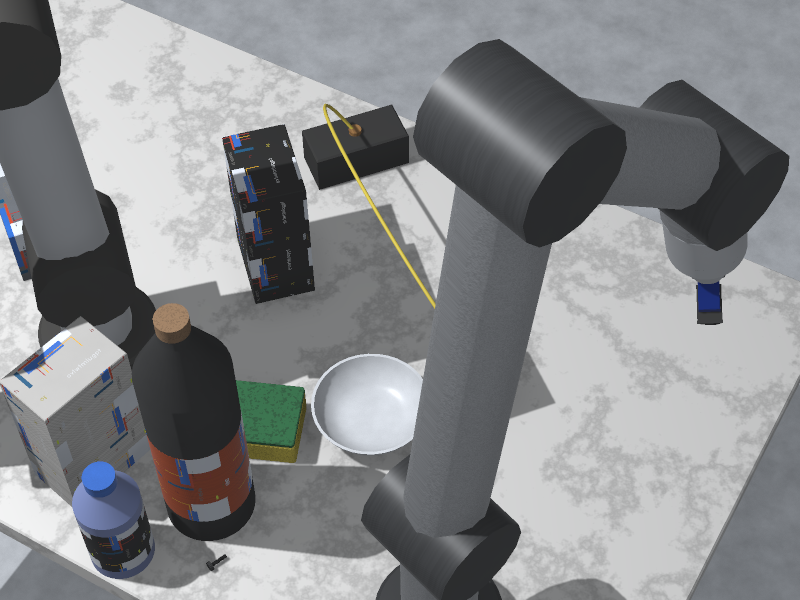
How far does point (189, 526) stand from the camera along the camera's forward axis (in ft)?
4.900

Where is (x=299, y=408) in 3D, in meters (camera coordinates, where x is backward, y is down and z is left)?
(-1.558, 0.109, 0.101)

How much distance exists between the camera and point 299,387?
1.573 metres

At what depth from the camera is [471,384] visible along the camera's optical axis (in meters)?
1.104

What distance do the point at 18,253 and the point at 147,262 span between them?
0.459ft

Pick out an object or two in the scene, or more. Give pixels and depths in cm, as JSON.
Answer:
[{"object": "bottle", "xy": [113, 521], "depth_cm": 140.8}]

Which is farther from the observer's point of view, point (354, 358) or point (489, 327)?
point (354, 358)

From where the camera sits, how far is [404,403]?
1596 millimetres

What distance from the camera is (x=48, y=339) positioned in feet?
5.292

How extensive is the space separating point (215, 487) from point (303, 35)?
181.8cm

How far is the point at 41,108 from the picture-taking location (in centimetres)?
131.9

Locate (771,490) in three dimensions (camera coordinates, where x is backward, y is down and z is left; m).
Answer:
(-2.486, 0.305, -0.594)

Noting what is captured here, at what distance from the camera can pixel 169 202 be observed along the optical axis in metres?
1.767

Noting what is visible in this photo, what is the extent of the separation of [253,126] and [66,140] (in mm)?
485

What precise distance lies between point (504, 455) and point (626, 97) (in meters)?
1.572

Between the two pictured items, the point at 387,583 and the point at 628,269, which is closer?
the point at 387,583

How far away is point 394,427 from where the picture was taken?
5.190 feet
